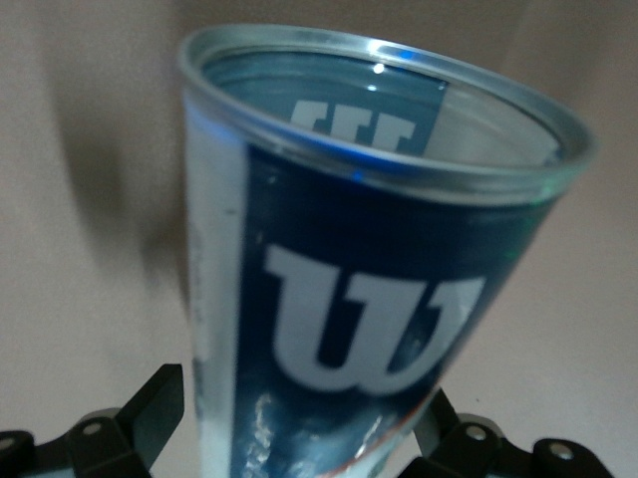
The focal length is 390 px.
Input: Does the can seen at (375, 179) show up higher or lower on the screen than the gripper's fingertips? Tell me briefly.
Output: In the image, the can seen at (375, 179) appears higher than the gripper's fingertips.
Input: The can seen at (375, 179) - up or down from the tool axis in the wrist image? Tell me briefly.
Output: Camera frame says up.
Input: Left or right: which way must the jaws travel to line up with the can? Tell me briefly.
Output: Right, judging by the image.
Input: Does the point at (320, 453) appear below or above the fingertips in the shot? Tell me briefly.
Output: In the shot, the point at (320, 453) is below the fingertips.
